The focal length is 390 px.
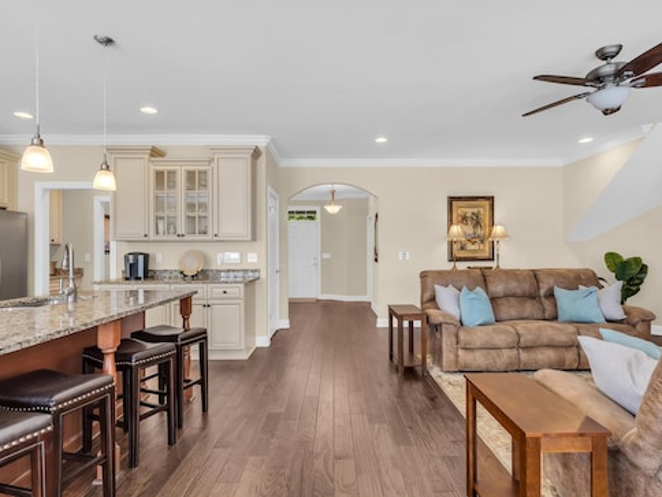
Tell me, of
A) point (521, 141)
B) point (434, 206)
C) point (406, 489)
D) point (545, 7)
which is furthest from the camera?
point (434, 206)

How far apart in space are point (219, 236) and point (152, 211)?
0.82m

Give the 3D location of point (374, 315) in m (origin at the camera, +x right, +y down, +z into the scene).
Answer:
(0.78, 1.21, 6.91)

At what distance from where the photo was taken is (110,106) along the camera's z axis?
377 cm

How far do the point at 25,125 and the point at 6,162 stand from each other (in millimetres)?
627

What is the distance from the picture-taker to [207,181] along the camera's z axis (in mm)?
4579

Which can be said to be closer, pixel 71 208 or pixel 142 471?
pixel 142 471

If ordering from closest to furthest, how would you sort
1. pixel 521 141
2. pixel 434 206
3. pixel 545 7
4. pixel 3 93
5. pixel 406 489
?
pixel 406 489, pixel 545 7, pixel 3 93, pixel 521 141, pixel 434 206

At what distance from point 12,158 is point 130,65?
9.20 ft

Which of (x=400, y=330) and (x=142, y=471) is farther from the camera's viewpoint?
(x=400, y=330)

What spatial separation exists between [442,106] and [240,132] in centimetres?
226

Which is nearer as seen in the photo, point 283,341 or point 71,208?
point 283,341

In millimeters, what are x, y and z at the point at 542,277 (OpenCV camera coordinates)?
(2312, 319, 4201)

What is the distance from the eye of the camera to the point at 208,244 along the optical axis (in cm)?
478

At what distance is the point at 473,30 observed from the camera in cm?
255

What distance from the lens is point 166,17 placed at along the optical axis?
2.41 meters

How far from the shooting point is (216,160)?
454 cm

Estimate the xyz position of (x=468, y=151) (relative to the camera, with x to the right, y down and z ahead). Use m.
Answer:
(1.96, -1.37, 5.53)

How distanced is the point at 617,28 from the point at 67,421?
4203 millimetres

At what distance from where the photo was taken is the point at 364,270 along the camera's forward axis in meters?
8.97

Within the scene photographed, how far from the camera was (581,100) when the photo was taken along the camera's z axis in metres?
3.78

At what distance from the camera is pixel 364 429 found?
254 centimetres

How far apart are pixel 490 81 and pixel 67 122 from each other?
14.0 feet
